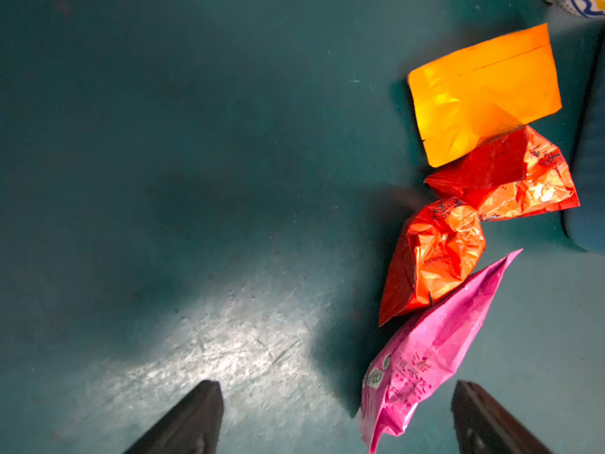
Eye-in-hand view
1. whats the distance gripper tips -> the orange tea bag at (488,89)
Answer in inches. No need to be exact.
about 7 inches
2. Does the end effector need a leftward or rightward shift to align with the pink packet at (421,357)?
right
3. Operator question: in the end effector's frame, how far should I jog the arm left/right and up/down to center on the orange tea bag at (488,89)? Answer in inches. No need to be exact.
right 4 inches / up 4 inches
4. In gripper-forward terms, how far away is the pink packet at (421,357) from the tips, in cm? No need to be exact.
about 5 centimetres
